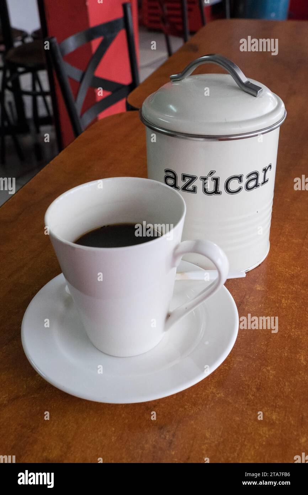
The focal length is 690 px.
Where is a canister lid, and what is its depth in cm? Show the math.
Pixel: (213, 103)
Endpoints: (144, 103), (283, 104)
Size in the image = √((283 − 144)² + (104 − 103)²) = 139 px
Real size ≈ 10.0 cm
Distance from the camera = focal length × real size / size in the image = 690 × 10.0 / 139 = 49.6 cm
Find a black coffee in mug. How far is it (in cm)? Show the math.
Pixel: (116, 236)
Endpoints: (74, 241), (158, 233)
Size in the image = √((158 − 74)² + (241 − 233)²) = 84 px
Real size ≈ 6.2 cm
Distance from the camera = focal length × real size / size in the image = 690 × 6.2 / 84 = 50.9 cm
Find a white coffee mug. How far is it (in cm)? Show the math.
Pixel: (128, 271)
Endpoints: (104, 178), (149, 349)
Size in the image = √((149 − 104)² + (349 − 178)²) = 177 px
Real size ≈ 11.8 cm
Distance from the camera = focal length × real size / size in the image = 690 × 11.8 / 177 = 46.0 cm
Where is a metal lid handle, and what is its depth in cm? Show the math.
Pixel: (226, 66)
Endpoints: (189, 64), (262, 88)
Size in the image = √((262 − 189)² + (88 − 64)²) = 77 px
Real size ≈ 5.6 cm
Distance from the camera = focal length × real size / size in the image = 690 × 5.6 / 77 = 50.2 cm
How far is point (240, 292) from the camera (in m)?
0.555
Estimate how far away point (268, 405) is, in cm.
46.1
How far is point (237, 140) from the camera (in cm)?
48.9
